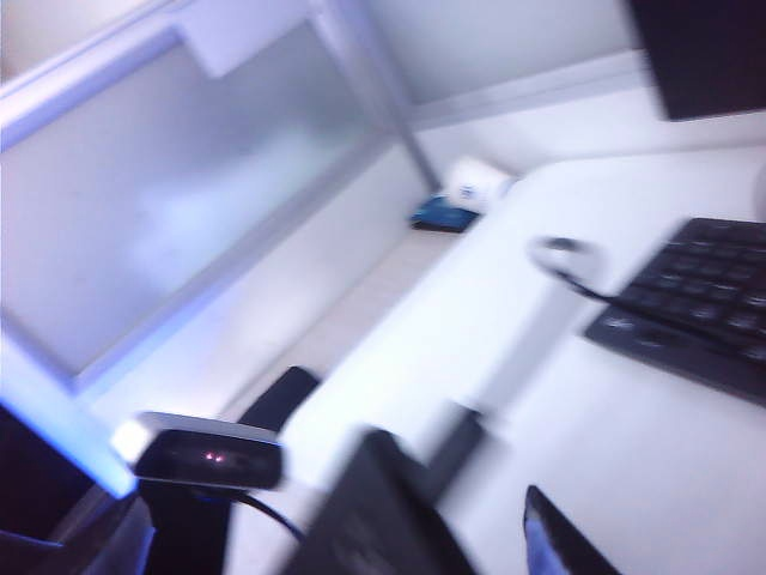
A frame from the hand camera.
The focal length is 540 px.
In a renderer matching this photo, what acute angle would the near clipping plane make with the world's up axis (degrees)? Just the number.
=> 26
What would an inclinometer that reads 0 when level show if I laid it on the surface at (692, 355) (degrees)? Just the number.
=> 11
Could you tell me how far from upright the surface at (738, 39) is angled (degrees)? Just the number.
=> 1
